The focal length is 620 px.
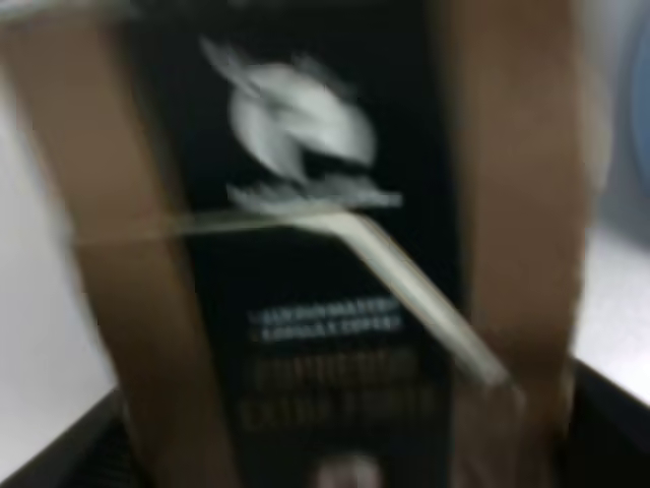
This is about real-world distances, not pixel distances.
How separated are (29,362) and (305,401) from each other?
0.092 metres

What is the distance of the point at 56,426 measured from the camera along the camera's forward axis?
0.487 ft

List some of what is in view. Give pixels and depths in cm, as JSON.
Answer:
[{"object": "box", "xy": [304, 255], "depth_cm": 8.1}]

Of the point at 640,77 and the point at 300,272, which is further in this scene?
the point at 640,77

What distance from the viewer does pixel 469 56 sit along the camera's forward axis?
74 millimetres

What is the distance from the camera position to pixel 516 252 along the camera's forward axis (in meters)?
0.080

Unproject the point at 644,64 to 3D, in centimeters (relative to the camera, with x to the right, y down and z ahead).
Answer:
(7.3, -4.0, 14.3)

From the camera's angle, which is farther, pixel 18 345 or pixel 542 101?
pixel 18 345

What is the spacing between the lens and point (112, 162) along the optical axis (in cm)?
7.8

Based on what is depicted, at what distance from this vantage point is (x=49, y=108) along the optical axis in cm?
7.7

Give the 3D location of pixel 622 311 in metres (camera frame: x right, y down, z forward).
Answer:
(0.068, 0.016, 0.143)

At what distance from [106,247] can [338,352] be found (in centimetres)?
3.4

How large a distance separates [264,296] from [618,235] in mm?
97

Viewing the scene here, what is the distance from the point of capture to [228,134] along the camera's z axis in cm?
7.7

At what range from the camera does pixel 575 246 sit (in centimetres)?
8.0

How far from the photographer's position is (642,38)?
0.469 ft

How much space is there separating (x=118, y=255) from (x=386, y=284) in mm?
35
